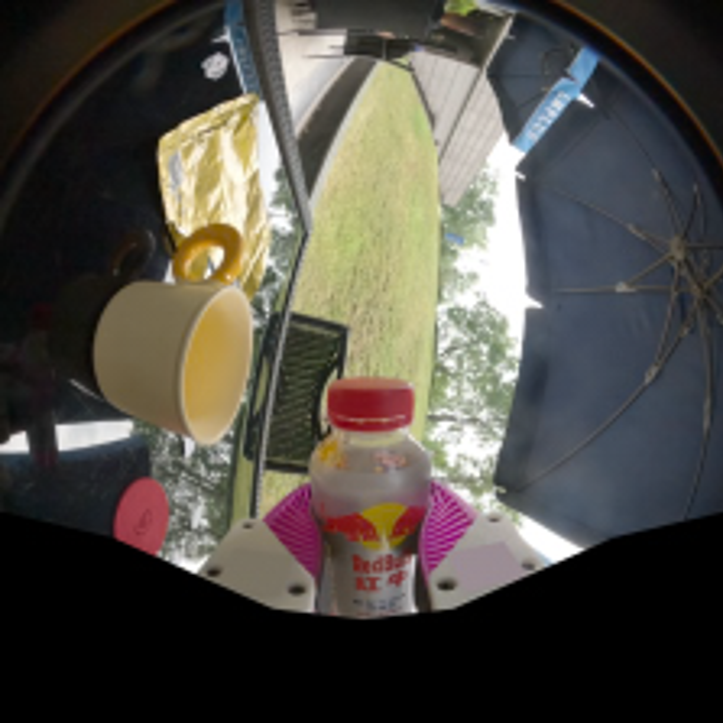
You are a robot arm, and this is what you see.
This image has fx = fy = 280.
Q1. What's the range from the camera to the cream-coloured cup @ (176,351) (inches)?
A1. 4.1 in

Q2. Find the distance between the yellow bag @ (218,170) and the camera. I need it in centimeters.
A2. 17.4 cm

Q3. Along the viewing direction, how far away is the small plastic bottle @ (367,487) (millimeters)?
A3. 92 mm

